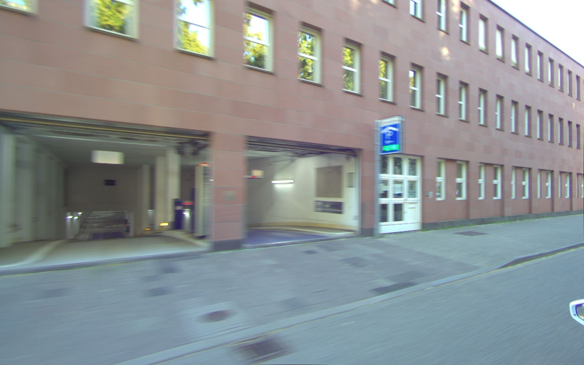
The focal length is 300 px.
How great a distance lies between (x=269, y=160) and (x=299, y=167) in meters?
2.51

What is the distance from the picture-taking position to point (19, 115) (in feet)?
17.7

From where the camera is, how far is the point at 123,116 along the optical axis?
5.53 metres

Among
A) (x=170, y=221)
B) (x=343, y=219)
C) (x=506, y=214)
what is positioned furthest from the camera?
(x=506, y=214)

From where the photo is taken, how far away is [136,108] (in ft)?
18.5

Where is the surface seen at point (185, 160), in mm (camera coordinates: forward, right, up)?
(17625, -6402, 1367)

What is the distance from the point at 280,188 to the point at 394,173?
188 inches

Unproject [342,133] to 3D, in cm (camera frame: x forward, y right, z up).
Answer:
(844, 136, 140)

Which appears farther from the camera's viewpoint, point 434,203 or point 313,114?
point 434,203

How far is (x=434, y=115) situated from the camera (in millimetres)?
10965

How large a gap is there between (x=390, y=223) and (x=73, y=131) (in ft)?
31.8

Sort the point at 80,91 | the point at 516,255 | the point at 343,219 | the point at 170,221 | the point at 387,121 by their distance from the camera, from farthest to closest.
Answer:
the point at 170,221 → the point at 343,219 → the point at 387,121 → the point at 516,255 → the point at 80,91

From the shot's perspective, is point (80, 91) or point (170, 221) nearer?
point (80, 91)

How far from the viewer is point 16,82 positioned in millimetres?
4692

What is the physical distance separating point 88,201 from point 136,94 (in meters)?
21.4

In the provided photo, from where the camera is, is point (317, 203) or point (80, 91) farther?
point (317, 203)

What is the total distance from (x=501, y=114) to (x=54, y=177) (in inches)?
847

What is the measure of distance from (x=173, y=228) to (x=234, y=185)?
4.79 meters

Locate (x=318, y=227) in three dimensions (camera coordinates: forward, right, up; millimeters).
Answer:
(9990, 804, -1358)

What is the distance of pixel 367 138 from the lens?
29.6 ft

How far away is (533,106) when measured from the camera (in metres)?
15.8

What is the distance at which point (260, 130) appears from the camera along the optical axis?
23.1ft

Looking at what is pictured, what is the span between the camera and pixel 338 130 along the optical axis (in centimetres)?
834
